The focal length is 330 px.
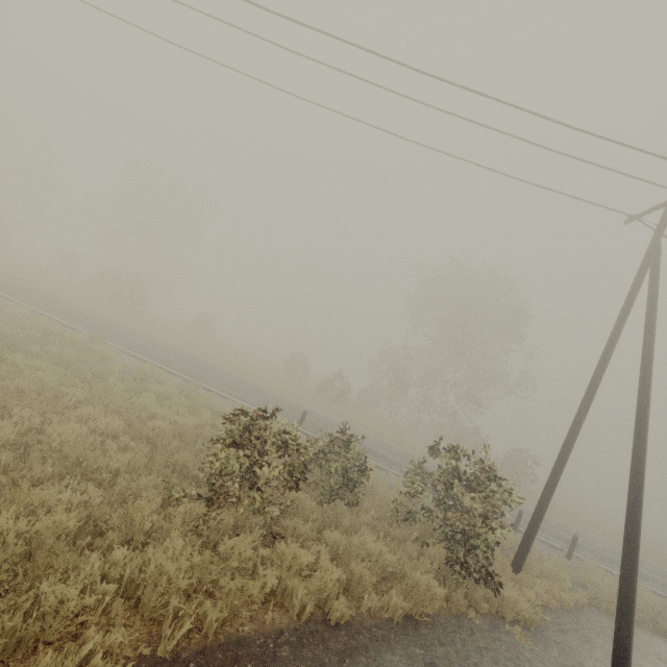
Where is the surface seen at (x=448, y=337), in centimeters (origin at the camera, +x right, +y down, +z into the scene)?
(972, 31, 2814)

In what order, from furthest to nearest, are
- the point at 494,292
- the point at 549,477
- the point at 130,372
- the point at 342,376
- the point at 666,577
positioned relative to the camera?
the point at 494,292 > the point at 342,376 > the point at 666,577 > the point at 130,372 > the point at 549,477

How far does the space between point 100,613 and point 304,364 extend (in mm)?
31433

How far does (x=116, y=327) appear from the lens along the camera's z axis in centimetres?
1812

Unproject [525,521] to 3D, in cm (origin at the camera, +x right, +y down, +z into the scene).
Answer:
(957, 936, 1659)

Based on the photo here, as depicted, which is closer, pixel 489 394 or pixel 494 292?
pixel 489 394

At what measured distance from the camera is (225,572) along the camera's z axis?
4.91 metres

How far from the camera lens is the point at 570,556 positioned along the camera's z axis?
46.3 feet

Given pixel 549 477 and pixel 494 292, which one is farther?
pixel 494 292

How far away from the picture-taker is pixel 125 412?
795 centimetres

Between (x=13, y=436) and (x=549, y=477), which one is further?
(x=549, y=477)

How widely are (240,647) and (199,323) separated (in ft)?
113

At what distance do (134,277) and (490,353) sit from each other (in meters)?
33.6

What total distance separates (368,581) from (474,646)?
2406mm

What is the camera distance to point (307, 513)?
23.1 feet

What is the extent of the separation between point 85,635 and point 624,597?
8996 millimetres

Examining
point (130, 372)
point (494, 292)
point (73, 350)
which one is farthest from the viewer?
point (494, 292)

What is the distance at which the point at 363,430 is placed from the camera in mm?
22719

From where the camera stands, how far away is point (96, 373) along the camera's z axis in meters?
10.1
